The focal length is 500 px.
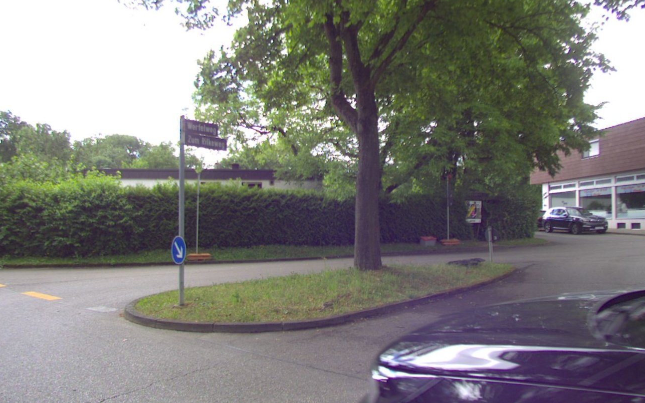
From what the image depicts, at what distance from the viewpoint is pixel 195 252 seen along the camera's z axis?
17.4 meters

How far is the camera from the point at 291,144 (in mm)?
28112

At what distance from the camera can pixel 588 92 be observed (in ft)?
35.6

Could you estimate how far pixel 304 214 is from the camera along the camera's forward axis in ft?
65.9

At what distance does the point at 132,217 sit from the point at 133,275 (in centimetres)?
433

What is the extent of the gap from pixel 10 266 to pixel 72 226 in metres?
2.30

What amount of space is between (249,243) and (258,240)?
1.30 ft

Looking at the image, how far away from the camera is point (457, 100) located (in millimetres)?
14394

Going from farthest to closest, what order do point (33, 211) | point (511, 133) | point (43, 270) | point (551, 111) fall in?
point (511, 133), point (33, 211), point (43, 270), point (551, 111)

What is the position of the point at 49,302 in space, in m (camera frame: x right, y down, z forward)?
(-5.04, 1.82, 8.99)

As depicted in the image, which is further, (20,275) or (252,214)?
(252,214)

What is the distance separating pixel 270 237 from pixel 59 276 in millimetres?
8030

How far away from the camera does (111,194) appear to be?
1715 cm

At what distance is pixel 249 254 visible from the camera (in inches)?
720

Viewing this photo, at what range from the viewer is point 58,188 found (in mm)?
17187

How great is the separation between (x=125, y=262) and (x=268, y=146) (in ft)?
50.0

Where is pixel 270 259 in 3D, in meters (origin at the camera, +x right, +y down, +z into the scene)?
(-1.95, 2.09, 18.23)

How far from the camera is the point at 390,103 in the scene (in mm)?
10810

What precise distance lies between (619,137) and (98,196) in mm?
32446

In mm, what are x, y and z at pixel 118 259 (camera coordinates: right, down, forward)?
(-7082, 1956, 16998)

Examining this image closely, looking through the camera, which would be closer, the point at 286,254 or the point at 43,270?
the point at 43,270

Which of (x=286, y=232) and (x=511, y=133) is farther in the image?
(x=511, y=133)

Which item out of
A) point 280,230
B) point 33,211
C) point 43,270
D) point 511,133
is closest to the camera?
point 43,270
